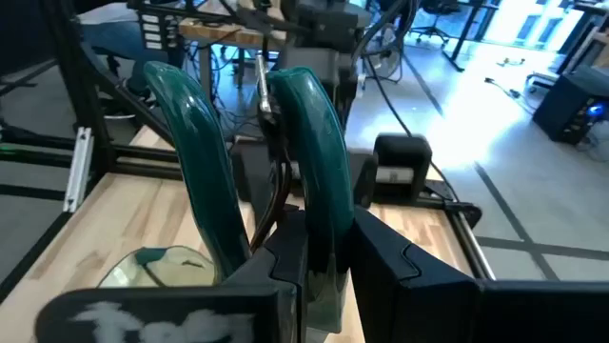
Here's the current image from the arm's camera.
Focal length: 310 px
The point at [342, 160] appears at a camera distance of 0.3 feet.
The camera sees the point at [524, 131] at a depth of 9.4 feet.
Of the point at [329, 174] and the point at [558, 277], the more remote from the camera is the point at [558, 277].
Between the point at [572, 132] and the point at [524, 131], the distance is 1.2 feet.
